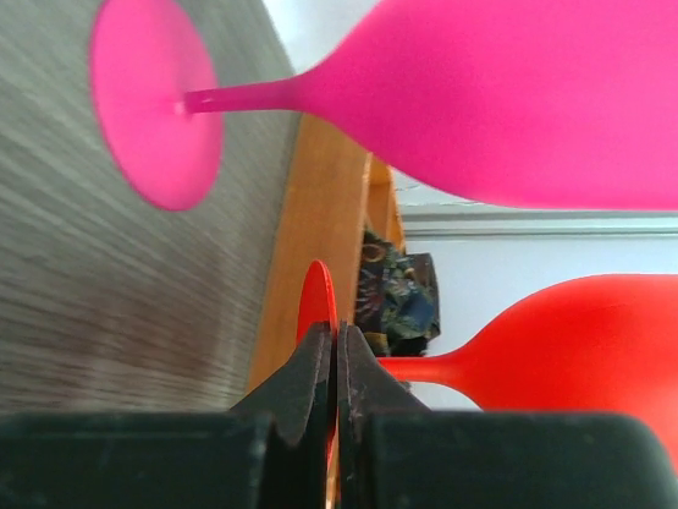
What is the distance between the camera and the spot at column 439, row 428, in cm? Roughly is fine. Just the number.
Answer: 3
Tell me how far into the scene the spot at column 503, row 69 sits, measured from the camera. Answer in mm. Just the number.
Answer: 114
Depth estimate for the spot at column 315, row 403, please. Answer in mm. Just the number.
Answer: 83
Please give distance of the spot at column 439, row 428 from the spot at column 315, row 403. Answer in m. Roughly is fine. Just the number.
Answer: 0.05
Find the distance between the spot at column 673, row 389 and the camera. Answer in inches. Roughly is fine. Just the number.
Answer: 6
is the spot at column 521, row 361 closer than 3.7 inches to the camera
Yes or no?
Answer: No
